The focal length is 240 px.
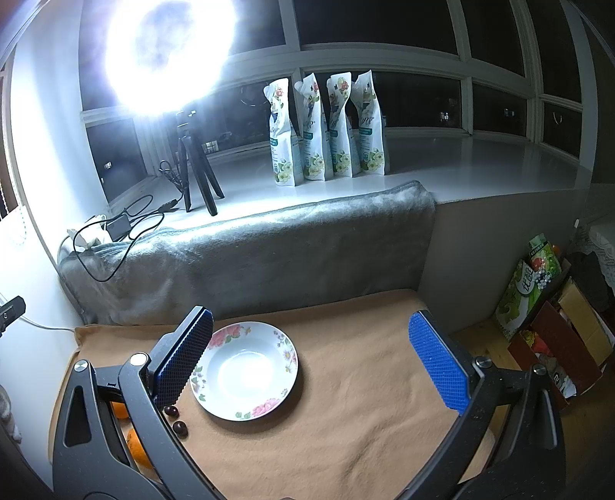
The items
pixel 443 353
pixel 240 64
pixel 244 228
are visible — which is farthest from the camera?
pixel 240 64

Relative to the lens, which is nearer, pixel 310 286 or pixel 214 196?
pixel 310 286

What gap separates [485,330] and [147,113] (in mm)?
1551

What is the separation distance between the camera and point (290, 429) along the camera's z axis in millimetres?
249

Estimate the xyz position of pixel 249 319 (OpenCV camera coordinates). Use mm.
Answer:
(-111, 141, 412)

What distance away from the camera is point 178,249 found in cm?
33.5

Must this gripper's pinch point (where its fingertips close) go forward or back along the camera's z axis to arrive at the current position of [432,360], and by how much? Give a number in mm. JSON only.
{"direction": "back", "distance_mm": 46}

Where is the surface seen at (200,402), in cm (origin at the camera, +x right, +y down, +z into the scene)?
(-16.0, 23.4, 26.1)

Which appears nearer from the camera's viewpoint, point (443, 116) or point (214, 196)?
point (214, 196)

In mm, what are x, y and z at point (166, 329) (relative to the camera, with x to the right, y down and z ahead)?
(-303, 181, 408)

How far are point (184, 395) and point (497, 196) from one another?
0.67 m

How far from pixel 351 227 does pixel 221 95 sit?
37.37 inches

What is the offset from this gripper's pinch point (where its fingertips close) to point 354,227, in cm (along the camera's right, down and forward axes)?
(6.5, -6.0, 21.7)

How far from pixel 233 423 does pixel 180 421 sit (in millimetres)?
89

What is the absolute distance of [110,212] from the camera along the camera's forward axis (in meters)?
0.58

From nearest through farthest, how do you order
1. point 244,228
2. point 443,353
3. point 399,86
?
point 443,353
point 244,228
point 399,86

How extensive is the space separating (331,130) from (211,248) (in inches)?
12.76

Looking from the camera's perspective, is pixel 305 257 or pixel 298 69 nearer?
pixel 305 257

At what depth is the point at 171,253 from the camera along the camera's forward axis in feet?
1.09

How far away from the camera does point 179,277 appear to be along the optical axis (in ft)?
1.13

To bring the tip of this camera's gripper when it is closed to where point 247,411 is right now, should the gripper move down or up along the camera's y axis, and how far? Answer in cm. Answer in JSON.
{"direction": "down", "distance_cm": 19.7}

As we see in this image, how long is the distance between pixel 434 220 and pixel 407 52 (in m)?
0.93

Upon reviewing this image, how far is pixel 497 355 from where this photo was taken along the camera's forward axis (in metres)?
0.46

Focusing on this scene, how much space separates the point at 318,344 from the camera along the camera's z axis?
36.6cm

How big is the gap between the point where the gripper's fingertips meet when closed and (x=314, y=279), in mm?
263

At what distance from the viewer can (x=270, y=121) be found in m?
0.45

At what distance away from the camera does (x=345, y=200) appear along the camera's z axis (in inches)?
14.25
